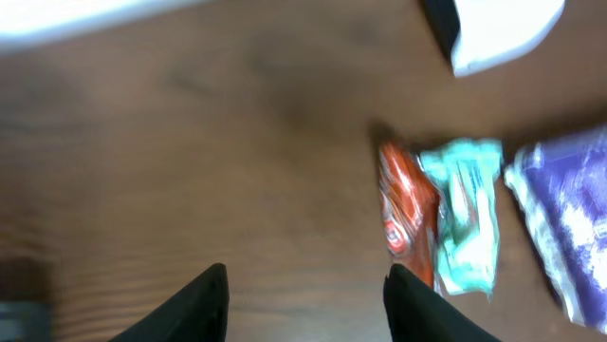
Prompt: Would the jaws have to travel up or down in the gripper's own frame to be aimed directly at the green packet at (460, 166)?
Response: Down.

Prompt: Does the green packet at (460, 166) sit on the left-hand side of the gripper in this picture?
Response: Nope.

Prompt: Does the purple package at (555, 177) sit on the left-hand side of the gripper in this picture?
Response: Nope.

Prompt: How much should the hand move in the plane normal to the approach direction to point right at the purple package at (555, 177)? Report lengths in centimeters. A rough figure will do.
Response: 18 cm right; 3 cm down.

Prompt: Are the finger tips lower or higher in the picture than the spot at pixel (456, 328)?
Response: Higher.

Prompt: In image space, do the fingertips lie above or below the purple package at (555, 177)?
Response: Below.

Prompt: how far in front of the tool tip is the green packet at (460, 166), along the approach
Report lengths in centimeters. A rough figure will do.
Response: 15 cm.

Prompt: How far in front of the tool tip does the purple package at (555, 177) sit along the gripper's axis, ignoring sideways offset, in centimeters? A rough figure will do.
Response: 13 cm.

